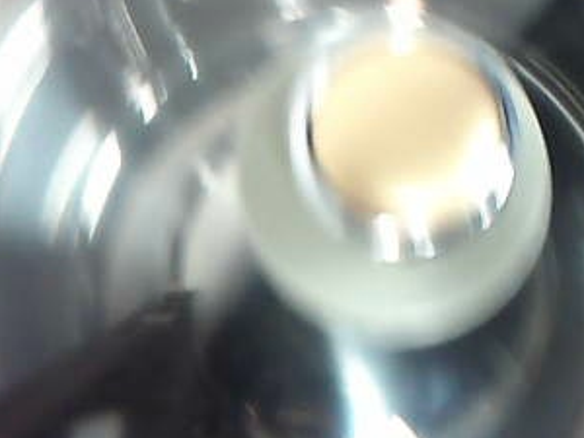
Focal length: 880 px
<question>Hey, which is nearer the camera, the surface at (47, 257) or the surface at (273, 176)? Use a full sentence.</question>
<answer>Between the surface at (273, 176) and the surface at (47, 257), the nearer to the camera turns out to be the surface at (273, 176).</answer>
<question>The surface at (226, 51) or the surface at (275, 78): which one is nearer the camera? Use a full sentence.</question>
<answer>The surface at (226, 51) and the surface at (275, 78) differ in depth, and the closer of them is the surface at (275, 78).</answer>
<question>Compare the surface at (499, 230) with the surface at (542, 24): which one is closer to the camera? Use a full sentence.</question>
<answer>Comparing how far the surface at (499, 230) and the surface at (542, 24) are from the camera, the nearer is the surface at (499, 230).</answer>
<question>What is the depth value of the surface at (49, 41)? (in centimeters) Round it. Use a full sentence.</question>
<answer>The depth of the surface at (49, 41) is 25 cm.</answer>
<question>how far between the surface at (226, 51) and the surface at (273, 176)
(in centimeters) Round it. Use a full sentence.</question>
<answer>In the real scene, the surface at (226, 51) and the surface at (273, 176) are separated by 10 cm, point to point.</answer>
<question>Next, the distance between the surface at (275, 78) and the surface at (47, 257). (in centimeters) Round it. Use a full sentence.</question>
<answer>From the surface at (275, 78) to the surface at (47, 257) it is 10 cm.</answer>
